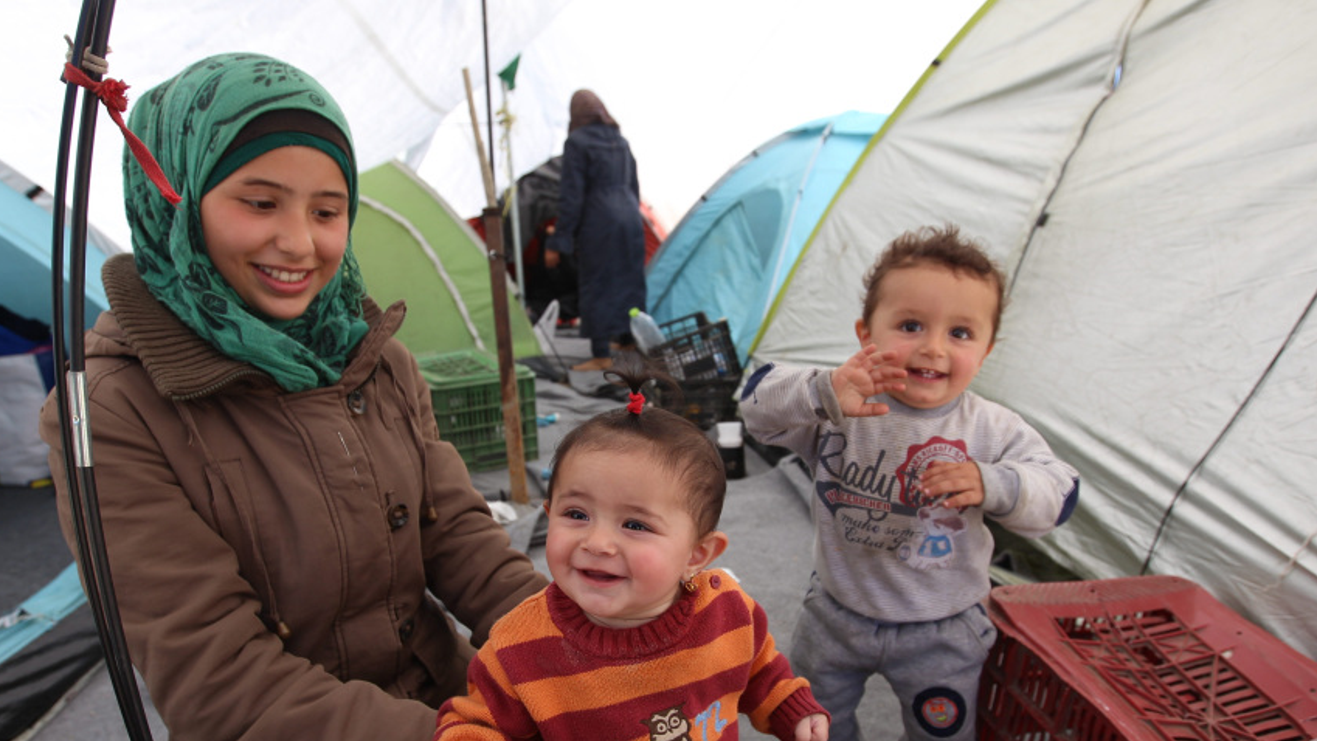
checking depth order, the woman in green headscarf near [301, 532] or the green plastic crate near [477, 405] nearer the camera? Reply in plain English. The woman in green headscarf, by the look of it.
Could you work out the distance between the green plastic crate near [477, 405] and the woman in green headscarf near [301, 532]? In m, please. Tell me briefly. 1.71 meters
